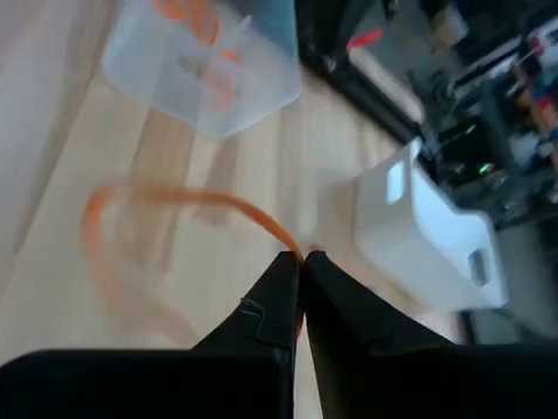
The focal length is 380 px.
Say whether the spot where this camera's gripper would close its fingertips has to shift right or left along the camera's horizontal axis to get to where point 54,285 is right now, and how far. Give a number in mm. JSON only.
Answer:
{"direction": "left", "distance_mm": 130}

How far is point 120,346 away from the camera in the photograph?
21.5 centimetres

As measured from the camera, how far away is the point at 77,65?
263mm

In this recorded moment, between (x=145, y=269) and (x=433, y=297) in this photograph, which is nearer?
(x=145, y=269)

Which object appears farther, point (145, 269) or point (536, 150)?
point (536, 150)

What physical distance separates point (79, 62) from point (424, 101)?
3951 mm

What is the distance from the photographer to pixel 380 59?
3372 millimetres

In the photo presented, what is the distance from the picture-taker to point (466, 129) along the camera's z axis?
128.96 inches

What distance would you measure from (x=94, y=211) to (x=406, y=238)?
0.287m

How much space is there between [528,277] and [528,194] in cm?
101.0

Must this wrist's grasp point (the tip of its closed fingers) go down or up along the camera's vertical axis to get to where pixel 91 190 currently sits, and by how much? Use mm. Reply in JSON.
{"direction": "up", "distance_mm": 30}

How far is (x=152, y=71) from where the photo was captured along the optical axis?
265mm

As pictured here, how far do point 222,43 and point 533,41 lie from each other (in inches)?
172.08

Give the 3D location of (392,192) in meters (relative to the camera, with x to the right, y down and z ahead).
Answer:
(0.122, -0.018, 0.412)

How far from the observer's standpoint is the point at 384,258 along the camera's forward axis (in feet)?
1.373

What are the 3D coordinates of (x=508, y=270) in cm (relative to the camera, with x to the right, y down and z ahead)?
(215.7, 57.3, 358.6)

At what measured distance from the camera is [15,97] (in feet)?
0.735

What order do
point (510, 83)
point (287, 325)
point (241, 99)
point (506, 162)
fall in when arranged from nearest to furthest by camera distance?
point (287, 325) → point (241, 99) → point (506, 162) → point (510, 83)

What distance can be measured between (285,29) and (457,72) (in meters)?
4.890

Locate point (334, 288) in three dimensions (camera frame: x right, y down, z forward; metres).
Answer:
(0.012, 0.017, 0.082)

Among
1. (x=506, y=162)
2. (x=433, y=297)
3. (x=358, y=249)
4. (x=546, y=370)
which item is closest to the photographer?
(x=546, y=370)

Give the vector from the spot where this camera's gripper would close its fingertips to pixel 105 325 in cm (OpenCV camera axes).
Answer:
(-10.7, 4.8, 10.4)

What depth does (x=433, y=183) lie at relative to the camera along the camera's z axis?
2.184 feet

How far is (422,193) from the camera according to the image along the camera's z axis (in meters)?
0.514

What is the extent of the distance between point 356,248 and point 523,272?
4241 mm

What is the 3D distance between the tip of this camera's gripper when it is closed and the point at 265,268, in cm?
21.2

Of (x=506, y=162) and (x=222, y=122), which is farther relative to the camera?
(x=506, y=162)
